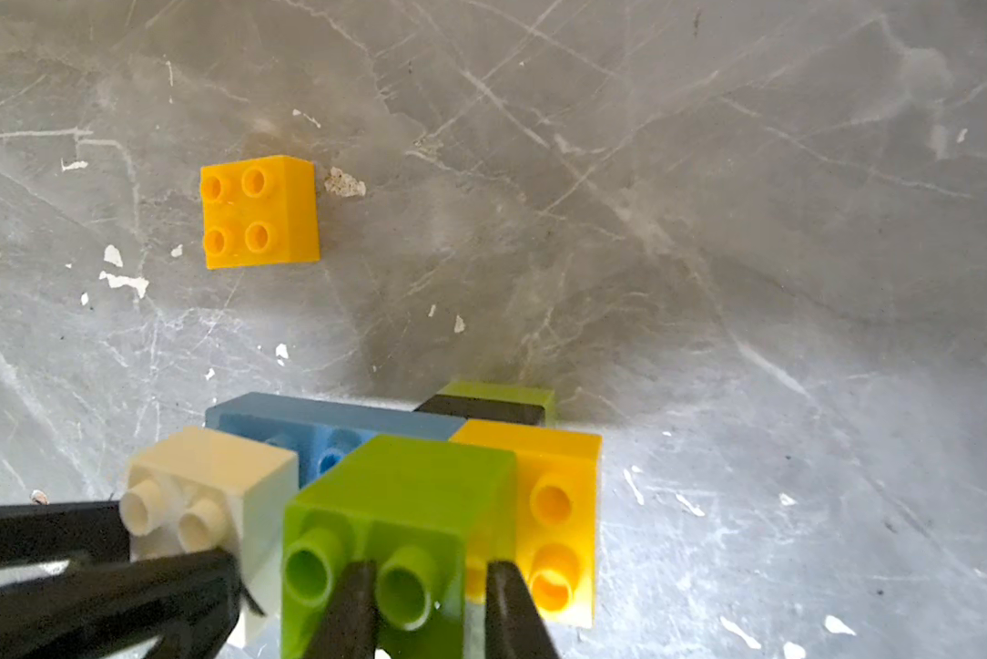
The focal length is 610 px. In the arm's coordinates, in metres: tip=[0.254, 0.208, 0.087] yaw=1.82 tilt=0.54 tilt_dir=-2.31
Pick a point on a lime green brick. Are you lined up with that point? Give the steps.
Lime green brick: pixel (416, 502)
Where the gripper would land: (428, 592)
Gap right in the picture ≈ -0.001 m
Gap up in the picture ≈ 0.015 m
Picture right, in the arm's axes = (cos(yaw), sin(yaw)) = (cos(1.82), sin(1.82)) = (-0.247, 0.969)
Picture up, in the arm's axes = (-sin(yaw), cos(yaw)) = (-0.969, -0.247)
Move = gap right · picture right + gap up · picture up = -0.001 · (-0.247, 0.969) + 0.015 · (-0.969, -0.247) = (-0.014, -0.005) m
New position = tip + move = (0.254, 0.208) + (-0.014, -0.005) = (0.240, 0.203) m
Distance to move = √((-0.014)² + (-0.005)²) = 0.015 m
Lined up (within 0.02 m)? 0.015 < 0.02, so yes
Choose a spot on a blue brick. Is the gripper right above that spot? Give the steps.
Blue brick: pixel (320, 430)
Where the gripper would land: (428, 592)
Gap right in the picture ≈ -0.034 m
Gap up in the picture ≈ 0.012 m
Picture right, in the arm's axes = (cos(yaw), sin(yaw)) = (cos(1.82), sin(1.82)) = (-0.247, 0.969)
Picture up, in the arm's axes = (-sin(yaw), cos(yaw)) = (-0.969, -0.247)
Move = gap right · picture right + gap up · picture up = -0.034 · (-0.247, 0.969) + 0.012 · (-0.969, -0.247) = (-0.003, -0.036) m
New position = tip + move = (0.254, 0.208) + (-0.003, -0.036) = (0.251, 0.172) m
Distance to move = √((-0.003)² + (-0.036)²) = 0.036 m
Lined up (within 0.02 m)? 0.036 ≥ 0.02, so no
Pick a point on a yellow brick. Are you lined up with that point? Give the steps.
Yellow brick: pixel (259, 194)
Where the gripper would land: (428, 592)
Gap right in the picture ≈ -0.074 m
Gap up in the picture ≈ 0.062 m
Picture right, in the arm's axes = (cos(yaw), sin(yaw)) = (cos(1.82), sin(1.82)) = (-0.247, 0.969)
Picture up, in the arm's axes = (-sin(yaw), cos(yaw)) = (-0.969, -0.247)
Move = gap right · picture right + gap up · picture up = -0.074 · (-0.247, 0.969) + 0.062 · (-0.969, -0.247) = (-0.042, -0.087) m
New position = tip + move = (0.254, 0.208) + (-0.042, -0.087) = (0.212, 0.121) m
Distance to move = √((-0.042)² + (-0.087)²) = 0.097 m
Lined up (within 0.02 m)? 0.097 ≥ 0.02, so no
